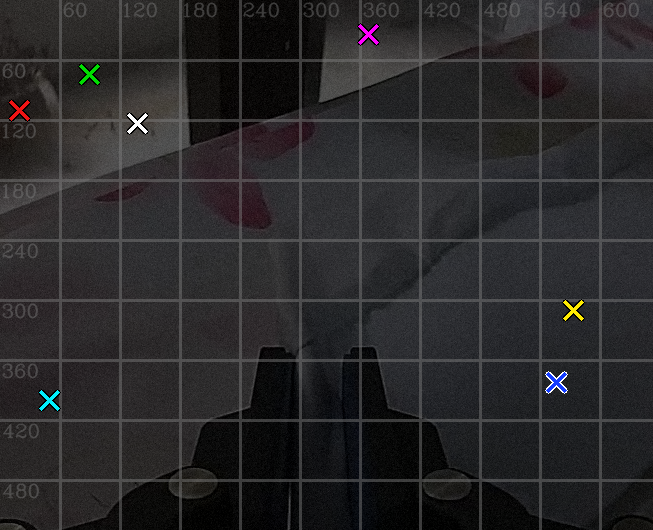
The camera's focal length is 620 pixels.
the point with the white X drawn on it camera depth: 149.6 cm
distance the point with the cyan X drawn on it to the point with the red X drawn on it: 134.4 cm
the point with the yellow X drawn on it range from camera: 17.3 cm
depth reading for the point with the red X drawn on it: 128.6 cm
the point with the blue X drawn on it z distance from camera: 15.4 cm
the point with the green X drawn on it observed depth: 158.9 cm
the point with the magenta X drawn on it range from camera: 196.8 cm
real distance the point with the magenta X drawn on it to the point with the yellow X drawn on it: 196.1 cm
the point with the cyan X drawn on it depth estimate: 16.9 cm
